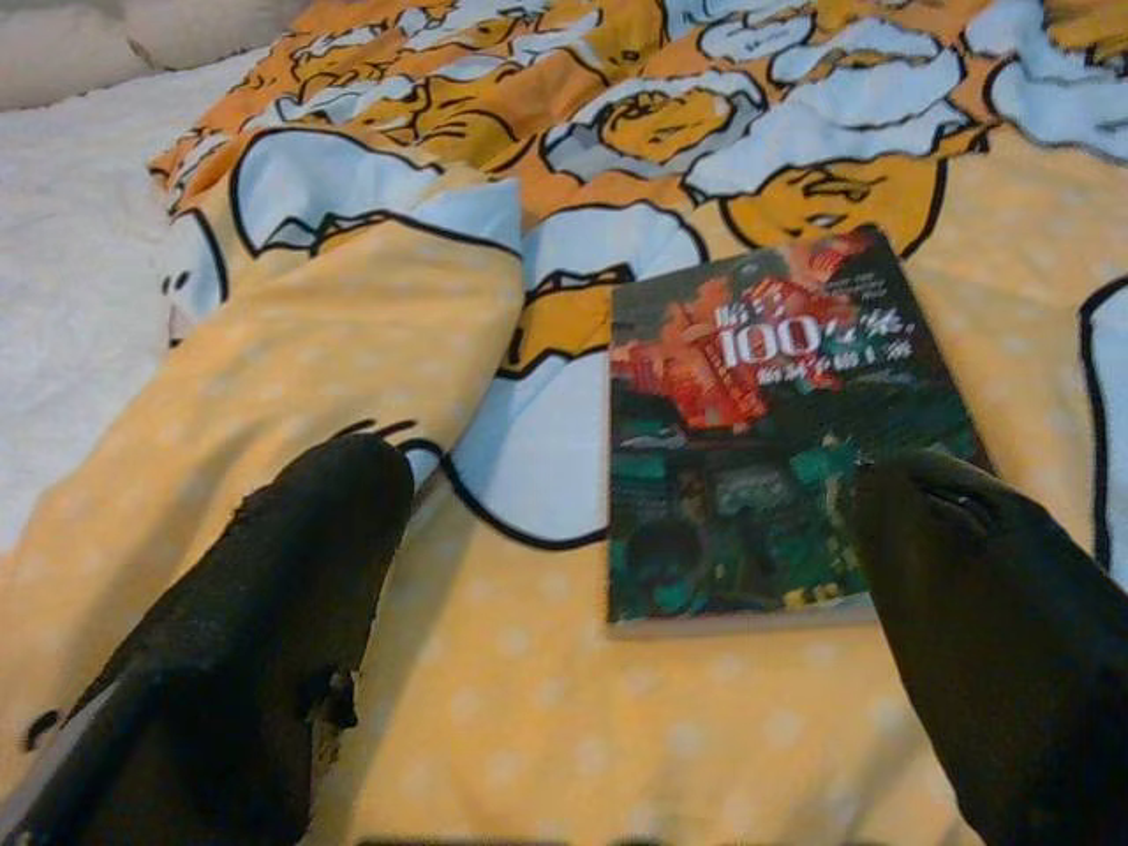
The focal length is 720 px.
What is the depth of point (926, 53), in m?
0.537
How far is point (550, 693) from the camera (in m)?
0.247
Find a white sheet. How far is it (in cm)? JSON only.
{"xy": [83, 228], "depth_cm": 69.1}
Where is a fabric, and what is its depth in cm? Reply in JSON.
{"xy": [349, 194], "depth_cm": 46.4}
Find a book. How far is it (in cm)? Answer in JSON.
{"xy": [772, 369], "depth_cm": 31.7}
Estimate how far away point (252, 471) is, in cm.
28.2
